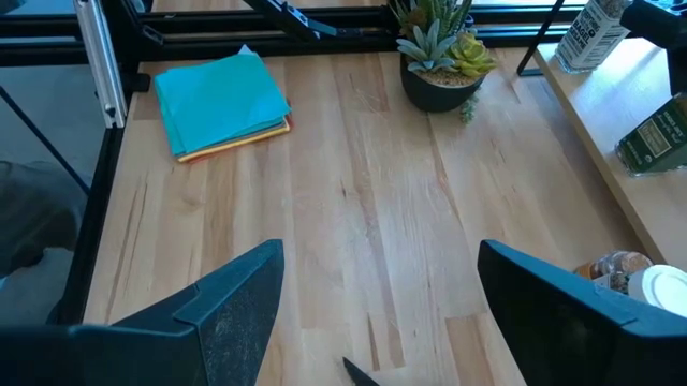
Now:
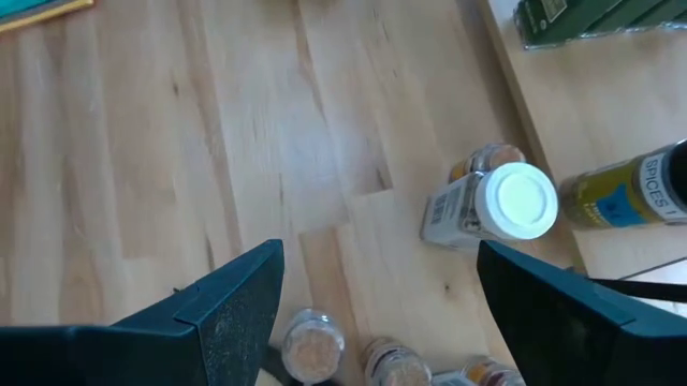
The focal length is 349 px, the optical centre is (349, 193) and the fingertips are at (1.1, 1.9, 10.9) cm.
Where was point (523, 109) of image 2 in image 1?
[637, 224]
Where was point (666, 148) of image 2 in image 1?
out of view
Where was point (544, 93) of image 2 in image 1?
[656, 212]
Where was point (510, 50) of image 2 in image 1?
[618, 176]
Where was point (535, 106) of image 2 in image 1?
[649, 222]
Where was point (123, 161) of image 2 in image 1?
[304, 246]
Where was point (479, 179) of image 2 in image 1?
[625, 278]
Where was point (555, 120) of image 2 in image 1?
[671, 234]
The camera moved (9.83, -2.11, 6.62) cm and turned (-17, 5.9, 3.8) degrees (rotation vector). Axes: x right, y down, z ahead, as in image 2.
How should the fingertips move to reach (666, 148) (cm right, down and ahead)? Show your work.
Match in image 1: out of view, so can't triangulate
Depth: about 19.6 cm
Right of the camera: about 18.0 cm
Down from the camera: about -2.6 cm
From the fingertips = (right, down, depth) - fingertips = (18.0, -2.6, 19.6) - (1.1, 1.9, 10.9) = (16.9, -4.5, 8.7) cm
Would the fingertips close on that exact spot? no
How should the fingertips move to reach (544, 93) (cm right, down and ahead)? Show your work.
Match in image 1: (656, 212)
Lens distortion: small
Without the rotation = (656, 212) rotated by (17, -5.9, -3.8) degrees = (604, 91)
Parallax in x = 604 - 544 = 60 px
Pixels from centre = 604 - 349 = 255 px
Depth = (focal length * move right - pixels from centre * move ahead) / parallax = (349 * 9.83 - 255 * 6.62) / 60 = (3430.67 - 1688.1) / 60 = 1742.57 / 60 = 29.0 cm
Right of the camera: about 16.4 cm
Down from the camera: about -8.4 cm
From the fingertips = (right, down, depth) - fingertips = (16.4, -8.4, 29.0) - (1.1, 1.9, 10.9) = (15.3, -10.3, 18.1) cm
Would the fingertips close on that exact spot? no
